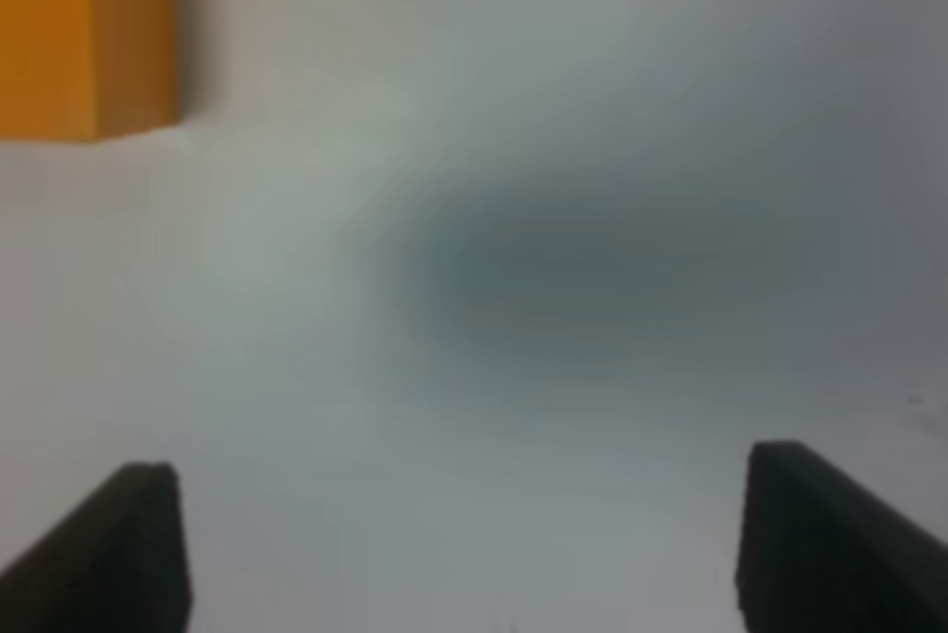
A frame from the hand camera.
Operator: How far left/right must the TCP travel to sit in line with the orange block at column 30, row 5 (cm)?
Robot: 6.7 centimetres to the left
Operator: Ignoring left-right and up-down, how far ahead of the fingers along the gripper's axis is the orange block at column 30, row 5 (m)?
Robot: ~0.080 metres
